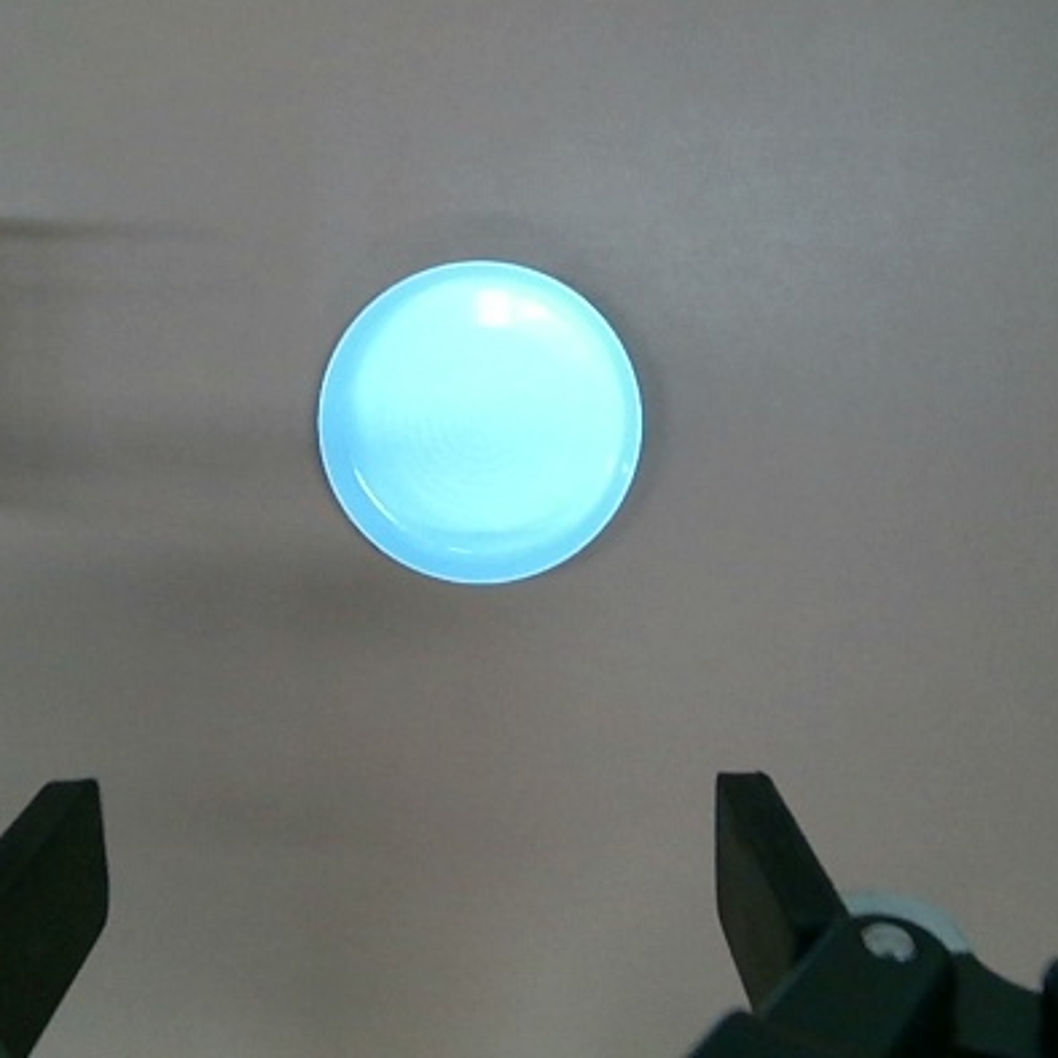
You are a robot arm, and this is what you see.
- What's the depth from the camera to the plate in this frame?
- Roughly 23.9in.
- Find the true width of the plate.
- 7.3in or so.
